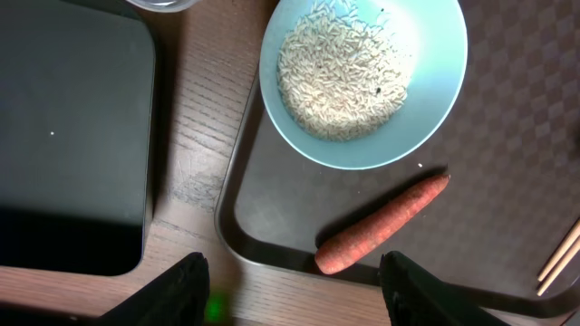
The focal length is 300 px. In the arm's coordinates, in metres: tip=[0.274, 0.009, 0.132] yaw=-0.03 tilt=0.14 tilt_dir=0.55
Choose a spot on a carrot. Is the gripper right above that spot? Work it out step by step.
Carrot: pixel (347, 247)
Where the gripper would land: (270, 138)
Error right in the picture ≈ 0.062 m
Error up in the picture ≈ -0.087 m
Picture right, in the arm's axes = (cos(yaw), sin(yaw)) = (cos(-0.03), sin(-0.03)) = (1.000, -0.030)
Picture up, in the arm's axes = (-sin(yaw), cos(yaw)) = (0.030, 1.000)
Move = error right × picture right + error up × picture up = 0.062 × (1.000, -0.030) + (-0.087) × (0.030, 1.000) = (0.059, -0.089) m
Target = tip + move = (0.274, 0.009) + (0.059, -0.089) = (0.333, -0.080) m
Length of the move = √(0.059² + (-0.089)²) = 0.107 m
Lined up (within 0.02 m)? 0.107 ≥ 0.02, so no
